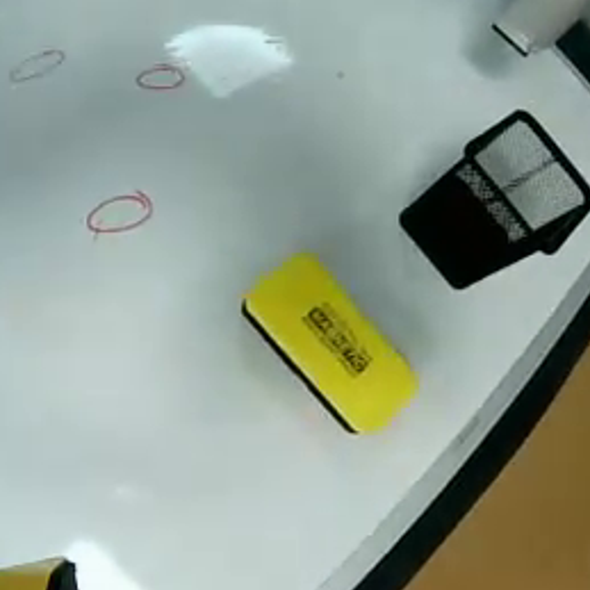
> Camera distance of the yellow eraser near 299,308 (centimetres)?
27.2 cm
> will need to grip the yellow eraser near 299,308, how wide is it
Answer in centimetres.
4.9 cm
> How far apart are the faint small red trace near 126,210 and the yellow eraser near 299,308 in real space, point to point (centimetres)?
13.1 cm
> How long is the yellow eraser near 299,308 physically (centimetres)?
11.0 cm
